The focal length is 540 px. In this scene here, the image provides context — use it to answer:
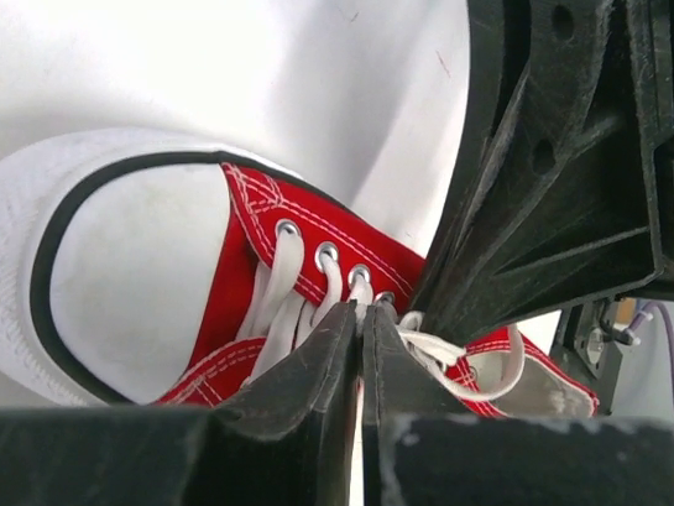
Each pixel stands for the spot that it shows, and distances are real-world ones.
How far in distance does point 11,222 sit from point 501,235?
0.12m

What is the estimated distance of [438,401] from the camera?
0.265ft

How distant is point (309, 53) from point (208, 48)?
0.156 feet

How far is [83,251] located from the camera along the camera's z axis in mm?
121

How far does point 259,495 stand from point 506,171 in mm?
120

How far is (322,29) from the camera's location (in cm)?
22.7

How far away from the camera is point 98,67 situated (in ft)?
0.55

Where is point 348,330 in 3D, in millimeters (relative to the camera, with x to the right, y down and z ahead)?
(3, 17, 119)

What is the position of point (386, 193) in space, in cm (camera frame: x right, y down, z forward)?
(2.4, -2.9, 25.8)

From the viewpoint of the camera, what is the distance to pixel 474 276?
0.16 meters

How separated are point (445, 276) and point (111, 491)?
14.4 cm

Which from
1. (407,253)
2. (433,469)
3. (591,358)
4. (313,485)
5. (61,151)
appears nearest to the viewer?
(433,469)

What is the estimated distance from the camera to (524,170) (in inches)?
5.53

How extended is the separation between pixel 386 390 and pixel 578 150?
85mm

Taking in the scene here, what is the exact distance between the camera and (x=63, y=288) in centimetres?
11.9

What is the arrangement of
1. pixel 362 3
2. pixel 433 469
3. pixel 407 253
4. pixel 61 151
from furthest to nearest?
pixel 362 3
pixel 407 253
pixel 61 151
pixel 433 469

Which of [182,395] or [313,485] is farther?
[182,395]

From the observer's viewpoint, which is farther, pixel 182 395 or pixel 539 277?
pixel 539 277

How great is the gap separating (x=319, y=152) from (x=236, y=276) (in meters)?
0.09

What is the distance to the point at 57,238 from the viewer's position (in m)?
0.12

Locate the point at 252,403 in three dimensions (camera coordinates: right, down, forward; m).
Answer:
(-0.012, 0.022, 0.080)

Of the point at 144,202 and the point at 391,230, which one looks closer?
the point at 144,202

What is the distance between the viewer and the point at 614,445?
0.03 m
